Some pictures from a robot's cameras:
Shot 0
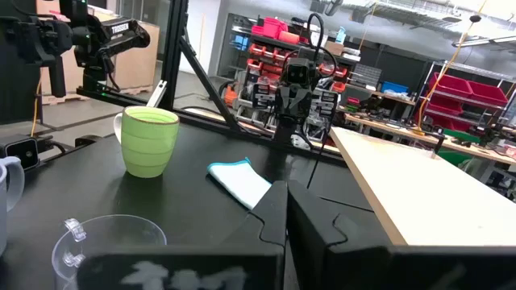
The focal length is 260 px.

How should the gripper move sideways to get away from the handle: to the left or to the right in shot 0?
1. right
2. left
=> 1
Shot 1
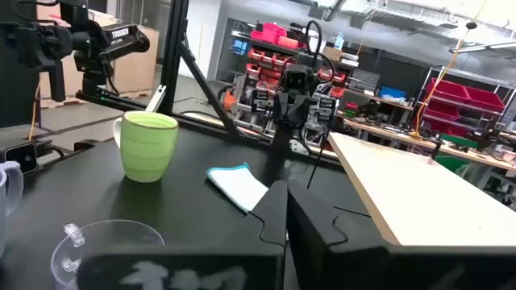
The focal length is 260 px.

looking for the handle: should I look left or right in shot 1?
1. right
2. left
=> 2
